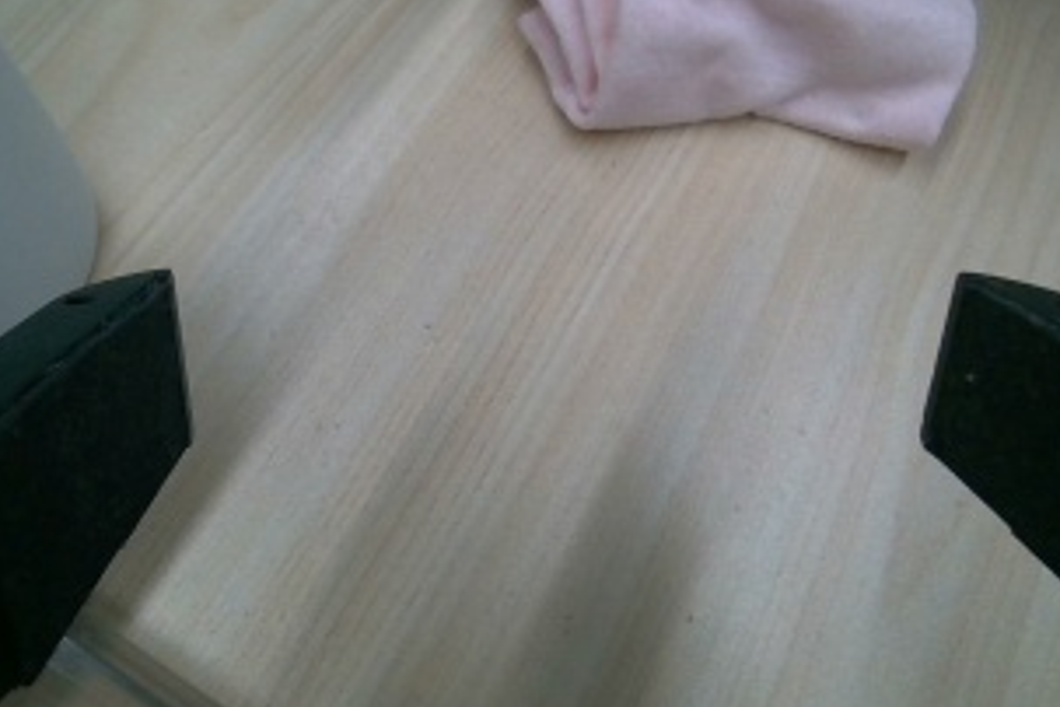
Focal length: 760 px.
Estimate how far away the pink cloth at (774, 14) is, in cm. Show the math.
Physical size ≈ 9.6 cm
Edges: (526, 14), (974, 14)
Size in pixels = 974 - 526 = 448 px
Distance from the camera = focal length · physical size / size in pixels = 760 · 9.6 / 448 = 16.3 cm
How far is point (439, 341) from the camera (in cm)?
14.8
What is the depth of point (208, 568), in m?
0.13
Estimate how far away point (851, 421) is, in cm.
14.7
